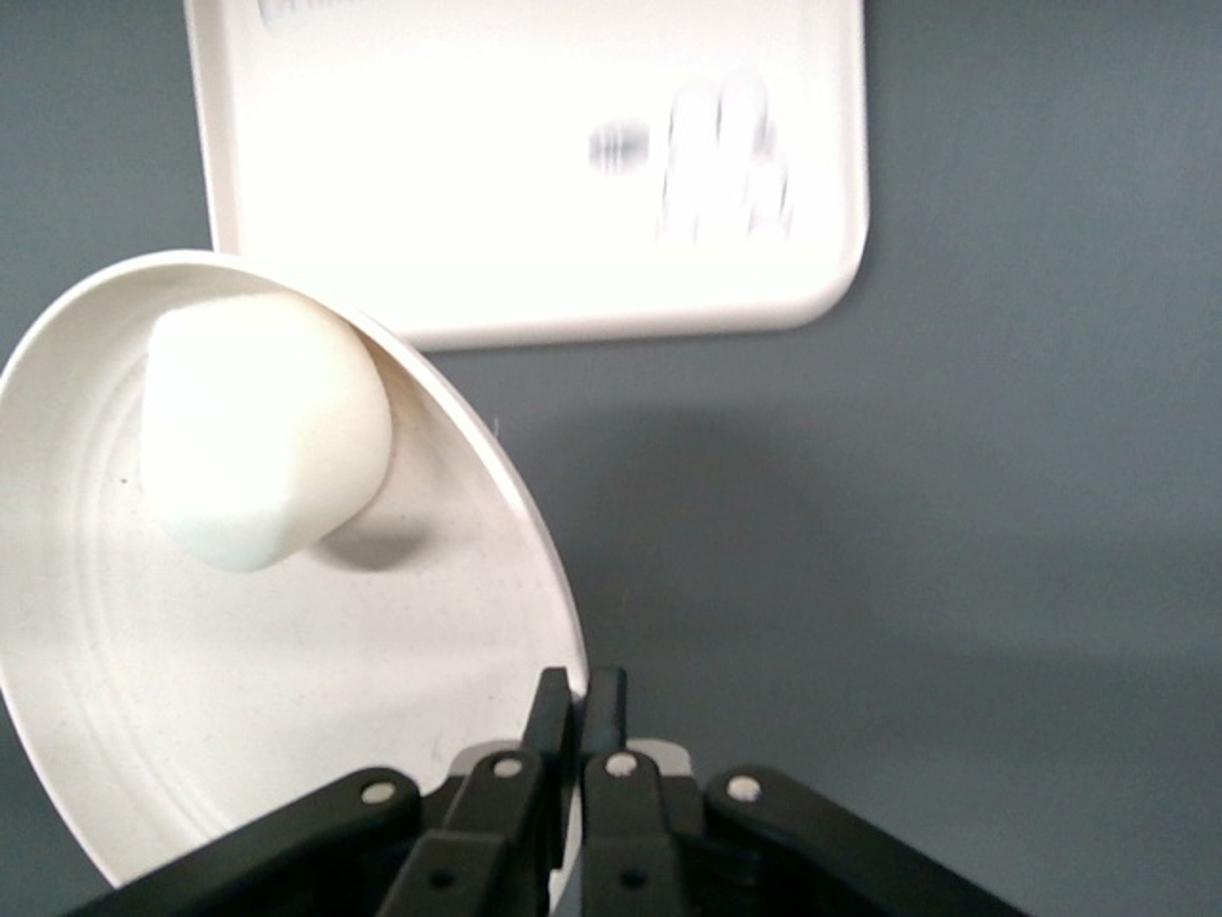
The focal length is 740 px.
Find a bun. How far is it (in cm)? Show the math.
Position in the image: (264, 436)
Endpoints: (265, 293), (265, 566)
Size in pixels = 566 − 293 = 273 px
Actual size ≈ 6.8 cm
Depth = focal length × actual size ÷ size in pixels = 740 × 6.8 ÷ 273 = 18.4 cm
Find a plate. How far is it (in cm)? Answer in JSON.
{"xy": [289, 633], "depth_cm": 21.8}
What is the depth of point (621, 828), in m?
0.101
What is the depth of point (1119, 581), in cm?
31.0
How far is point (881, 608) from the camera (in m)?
0.331
